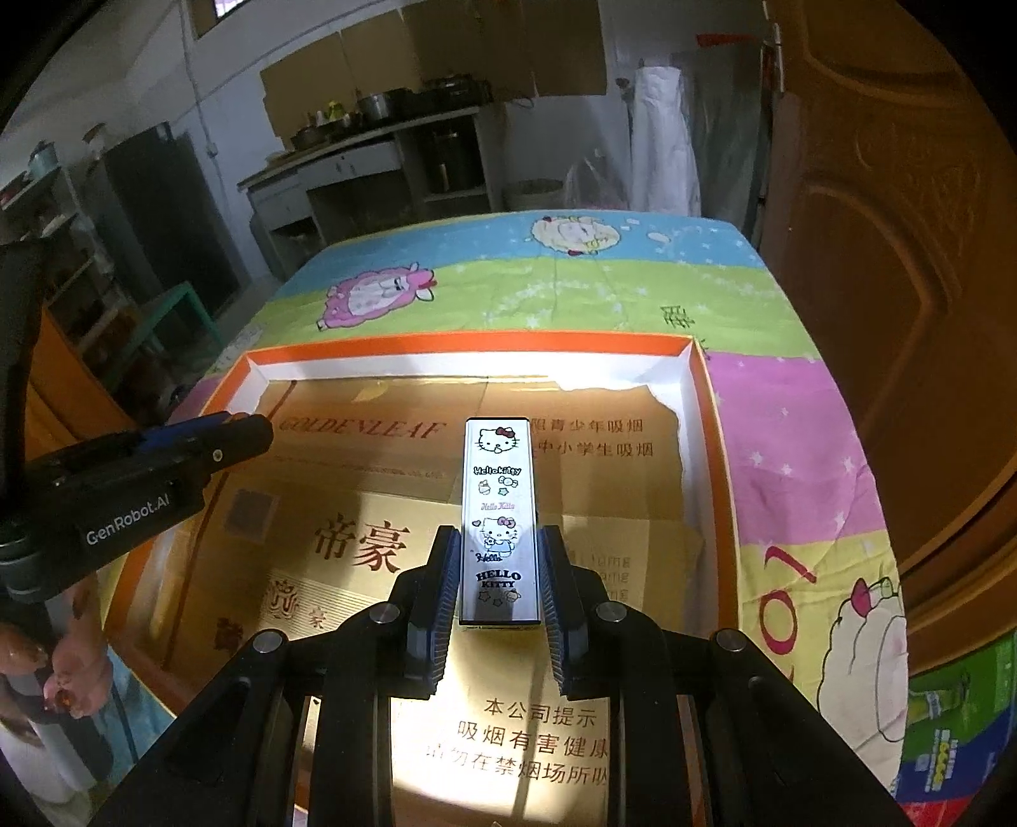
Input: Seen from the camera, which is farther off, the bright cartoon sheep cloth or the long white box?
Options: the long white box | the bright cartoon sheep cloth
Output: the bright cartoon sheep cloth
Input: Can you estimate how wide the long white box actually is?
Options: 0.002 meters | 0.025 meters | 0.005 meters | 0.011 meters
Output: 0.025 meters
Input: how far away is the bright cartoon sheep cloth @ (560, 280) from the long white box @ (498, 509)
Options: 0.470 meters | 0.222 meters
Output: 0.222 meters
